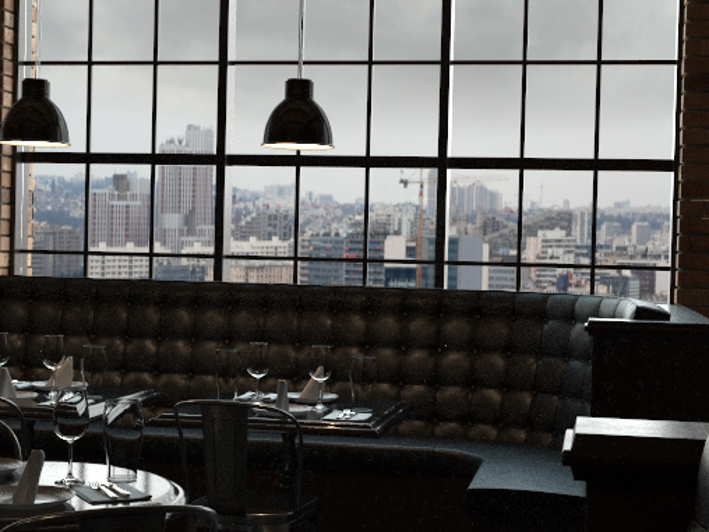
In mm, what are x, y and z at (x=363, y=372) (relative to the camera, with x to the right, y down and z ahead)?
(35, 410, 4775)

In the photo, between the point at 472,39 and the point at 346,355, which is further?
the point at 472,39

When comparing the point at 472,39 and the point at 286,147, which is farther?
the point at 472,39

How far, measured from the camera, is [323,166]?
22.2ft

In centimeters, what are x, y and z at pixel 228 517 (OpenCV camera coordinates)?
(-43, 87, 426)

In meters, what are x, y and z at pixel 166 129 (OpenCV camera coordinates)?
(-1.05, -0.77, 6.97)

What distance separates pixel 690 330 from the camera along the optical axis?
4.29 metres

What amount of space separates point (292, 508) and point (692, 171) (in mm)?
2989

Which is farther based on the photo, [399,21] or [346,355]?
[399,21]

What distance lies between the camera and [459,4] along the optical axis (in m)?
6.65

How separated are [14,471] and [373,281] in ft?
11.8

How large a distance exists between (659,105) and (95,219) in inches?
125

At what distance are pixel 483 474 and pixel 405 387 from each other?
4.05ft

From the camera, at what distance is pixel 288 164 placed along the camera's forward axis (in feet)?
22.4

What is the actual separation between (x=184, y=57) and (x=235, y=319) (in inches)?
63.5

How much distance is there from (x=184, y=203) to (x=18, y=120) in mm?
2044

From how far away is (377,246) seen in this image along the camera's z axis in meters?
6.74

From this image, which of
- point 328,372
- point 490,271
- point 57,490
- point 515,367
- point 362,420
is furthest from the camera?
point 490,271

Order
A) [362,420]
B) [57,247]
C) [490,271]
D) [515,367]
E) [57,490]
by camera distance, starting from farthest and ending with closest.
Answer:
[57,247]
[490,271]
[515,367]
[362,420]
[57,490]

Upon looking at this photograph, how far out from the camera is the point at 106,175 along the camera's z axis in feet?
23.1

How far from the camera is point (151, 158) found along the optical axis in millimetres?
6968

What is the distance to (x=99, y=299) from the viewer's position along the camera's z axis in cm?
645

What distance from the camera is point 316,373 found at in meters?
4.81
